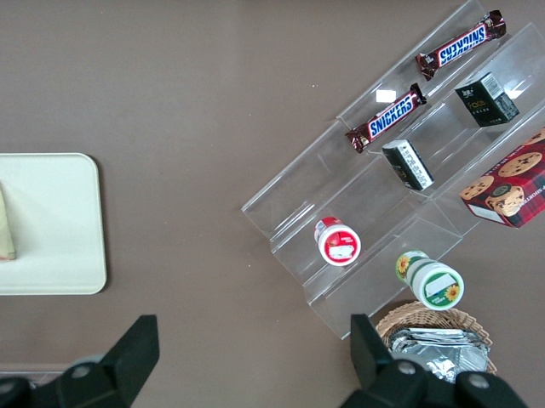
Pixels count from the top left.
* **point 410,371 z-depth:** 9.7 centimetres.
* **distance from camera to point 327,155:** 59.4 centimetres.
* **foreground pick, point 141,172 vs point 392,373:** Point 392,373.
* **point 430,266-to-point 255,28 depth gap:** 18.4 centimetres.
